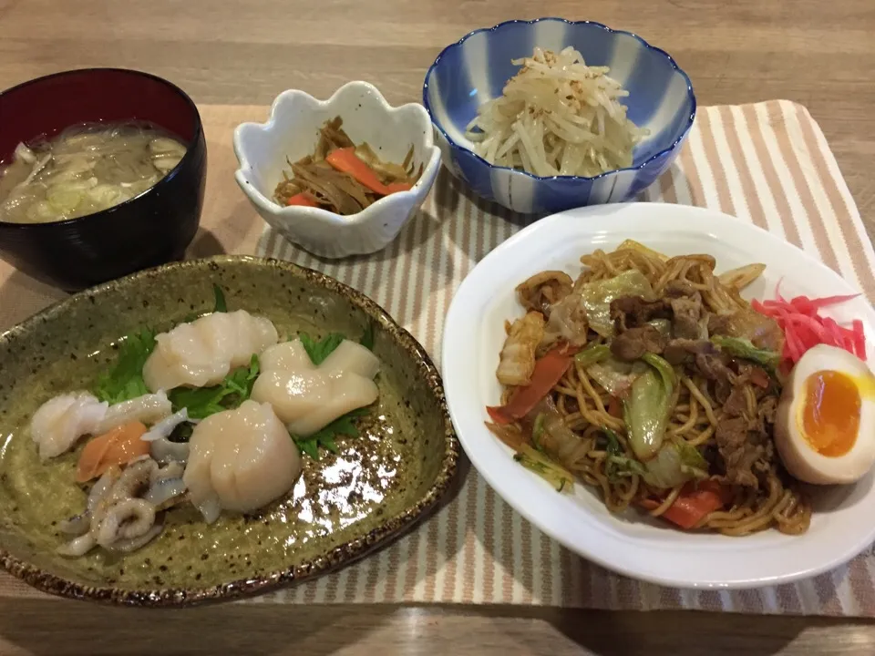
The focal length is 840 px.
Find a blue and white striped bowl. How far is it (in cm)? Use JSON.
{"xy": [597, 46], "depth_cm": 47.4}
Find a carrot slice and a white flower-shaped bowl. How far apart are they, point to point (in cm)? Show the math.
Carrot slice: pixel (693, 504), depth ≈ 32.6 cm
White flower-shaped bowl: pixel (302, 142), depth ≈ 44.5 cm
Difference in the image plane ≈ 23.7 cm
Depth difference = 44.5 - 32.6 = 11.9 cm
Straight-line distance = √(difference in the image plane² + depth difference²) = √(23.7² + 11.9²) = 26.5 cm
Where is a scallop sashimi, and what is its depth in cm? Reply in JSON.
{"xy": [206, 350], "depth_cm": 36.8}
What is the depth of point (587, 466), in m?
0.338
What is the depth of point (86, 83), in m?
0.410
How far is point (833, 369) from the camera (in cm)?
32.2
